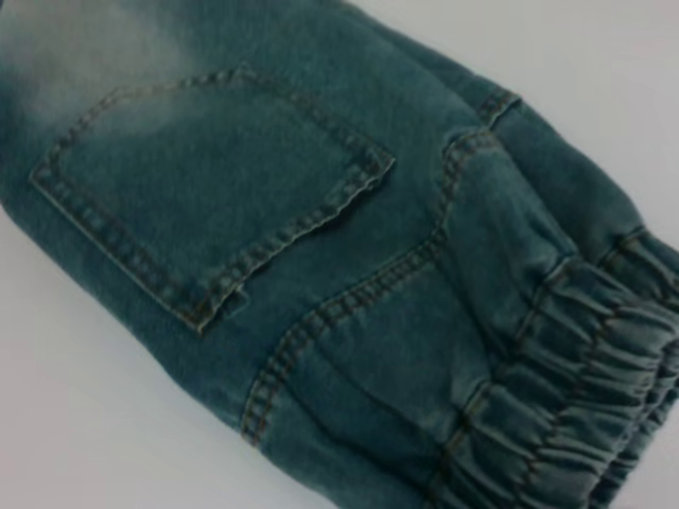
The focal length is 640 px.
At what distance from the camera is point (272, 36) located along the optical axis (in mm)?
347

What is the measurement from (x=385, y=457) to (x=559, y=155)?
0.16 m

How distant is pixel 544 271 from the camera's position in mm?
262

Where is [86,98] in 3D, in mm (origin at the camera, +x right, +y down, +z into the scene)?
(-137, -83, 341)

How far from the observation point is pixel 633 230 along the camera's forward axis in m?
0.27

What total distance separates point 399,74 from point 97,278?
0.18 m

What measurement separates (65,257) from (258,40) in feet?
0.49

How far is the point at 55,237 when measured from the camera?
312mm

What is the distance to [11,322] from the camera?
308mm

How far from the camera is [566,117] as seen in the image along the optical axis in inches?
11.90

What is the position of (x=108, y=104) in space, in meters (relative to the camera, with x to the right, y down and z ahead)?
(-0.124, -0.079, 0.337)

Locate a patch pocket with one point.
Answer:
[213,212]

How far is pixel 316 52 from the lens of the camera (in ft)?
1.11

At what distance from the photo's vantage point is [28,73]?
353 millimetres

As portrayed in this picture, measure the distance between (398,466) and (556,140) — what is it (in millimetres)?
163
